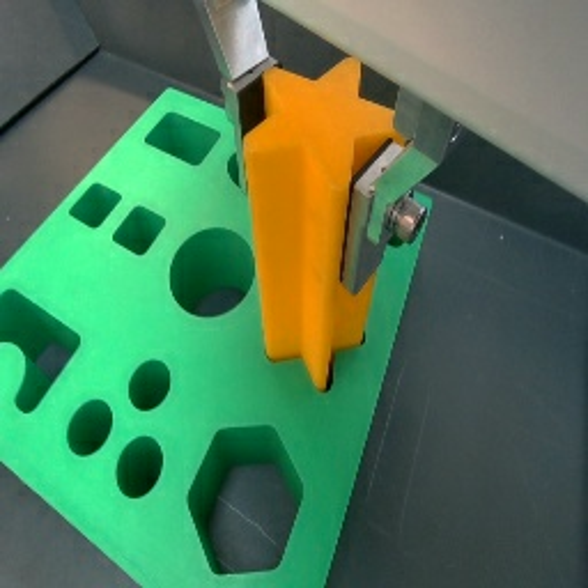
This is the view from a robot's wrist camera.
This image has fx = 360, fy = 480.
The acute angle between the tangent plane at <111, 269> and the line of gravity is 90°.
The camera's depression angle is 55°.
